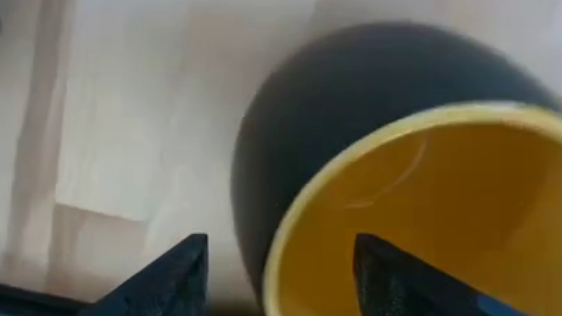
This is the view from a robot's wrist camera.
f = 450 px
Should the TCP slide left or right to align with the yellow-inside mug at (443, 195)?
Right.
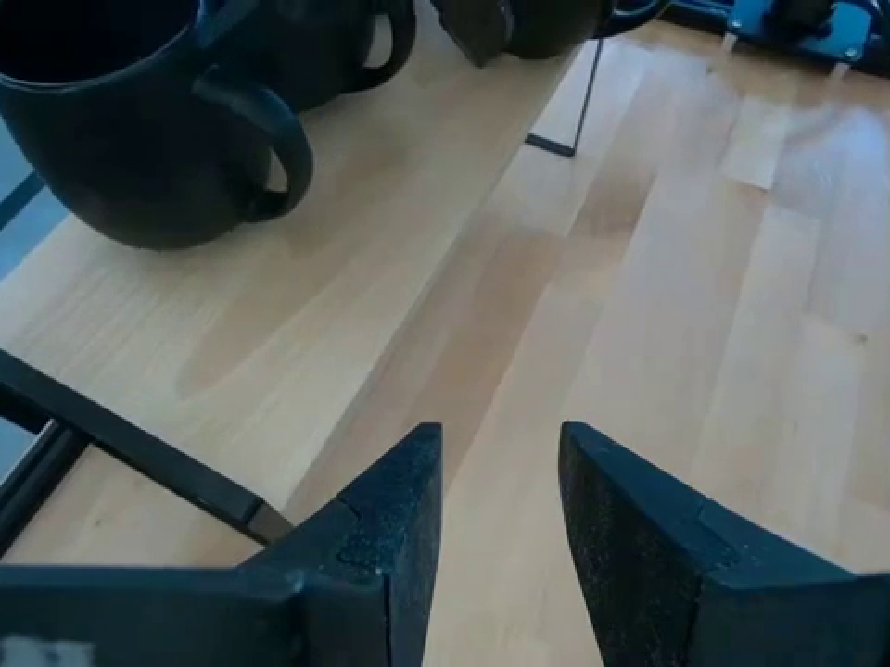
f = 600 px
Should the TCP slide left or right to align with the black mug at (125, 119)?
Left.
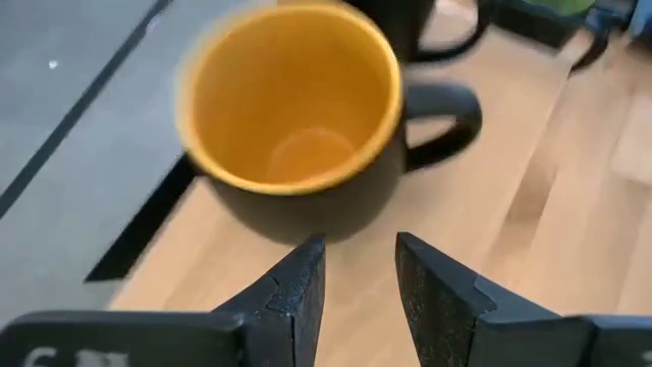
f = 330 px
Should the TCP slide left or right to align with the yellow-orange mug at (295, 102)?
Left.
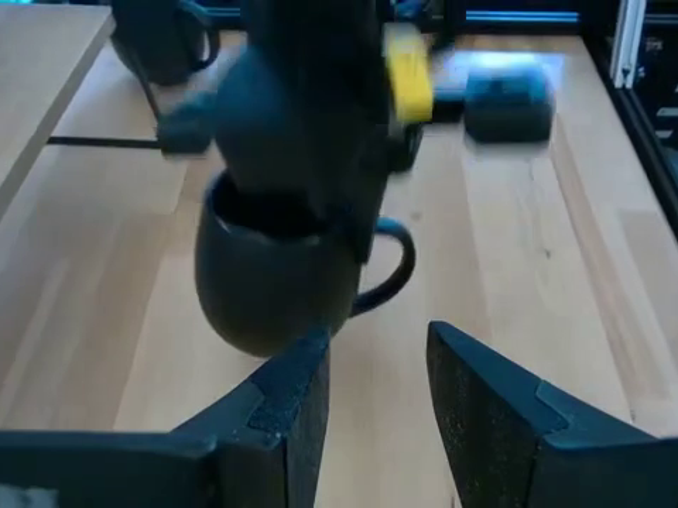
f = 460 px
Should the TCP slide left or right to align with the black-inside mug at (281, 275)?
Left.
